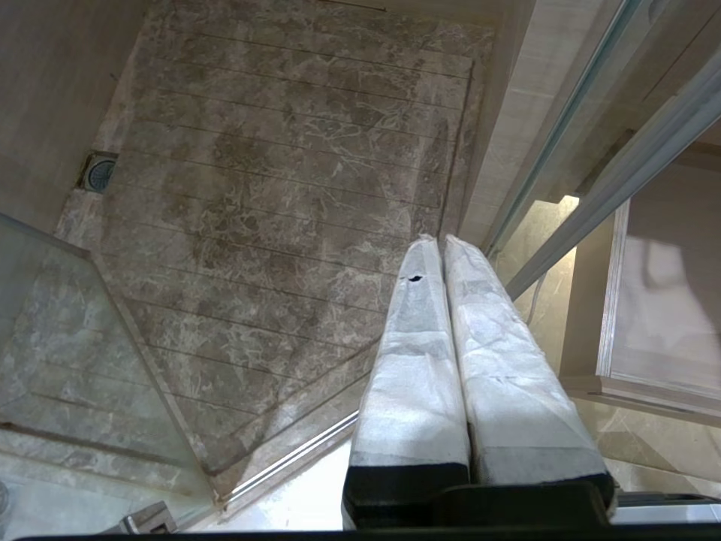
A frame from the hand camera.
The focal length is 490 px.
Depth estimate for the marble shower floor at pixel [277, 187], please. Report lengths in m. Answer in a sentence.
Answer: The marble shower floor at pixel [277, 187] has a depth from the camera of 0.980 m.
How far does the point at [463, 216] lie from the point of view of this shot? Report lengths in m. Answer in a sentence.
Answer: The estimated depth of the point at [463, 216] from the camera is 0.842 m.
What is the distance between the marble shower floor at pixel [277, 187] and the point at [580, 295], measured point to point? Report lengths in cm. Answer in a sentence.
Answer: A straight line from the marble shower floor at pixel [277, 187] to the point at [580, 295] would be 61.0 cm long.
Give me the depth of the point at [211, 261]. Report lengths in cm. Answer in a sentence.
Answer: From the viewpoint of this photo, the point at [211, 261] is 94.2 cm away.
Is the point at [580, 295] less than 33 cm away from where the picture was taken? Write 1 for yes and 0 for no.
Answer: 0
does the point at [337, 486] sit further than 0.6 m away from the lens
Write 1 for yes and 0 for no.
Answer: 1
